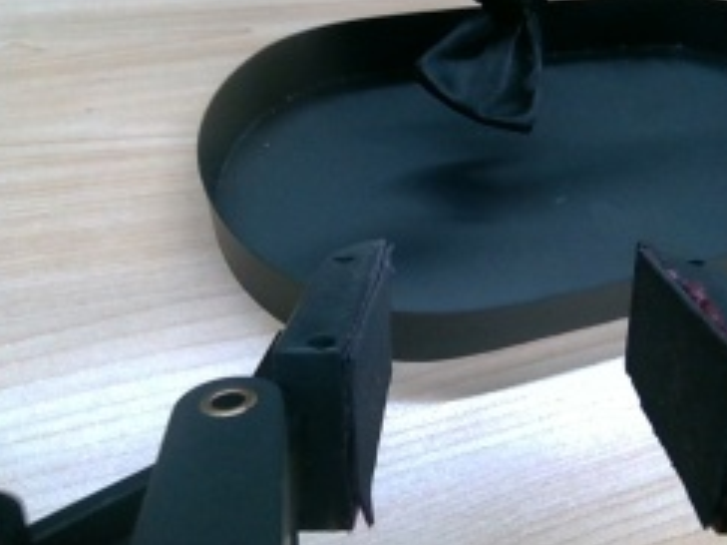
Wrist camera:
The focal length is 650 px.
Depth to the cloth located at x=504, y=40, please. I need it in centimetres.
about 22.6 centimetres

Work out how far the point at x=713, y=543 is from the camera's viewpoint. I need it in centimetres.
about 17.8 centimetres

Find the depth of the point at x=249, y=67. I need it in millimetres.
about 259 millimetres

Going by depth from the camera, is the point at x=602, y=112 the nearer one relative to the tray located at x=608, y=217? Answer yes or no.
no

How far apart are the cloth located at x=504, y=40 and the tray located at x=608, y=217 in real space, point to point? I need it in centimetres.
about 8.1 centimetres

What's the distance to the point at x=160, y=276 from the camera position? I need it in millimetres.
about 234 millimetres

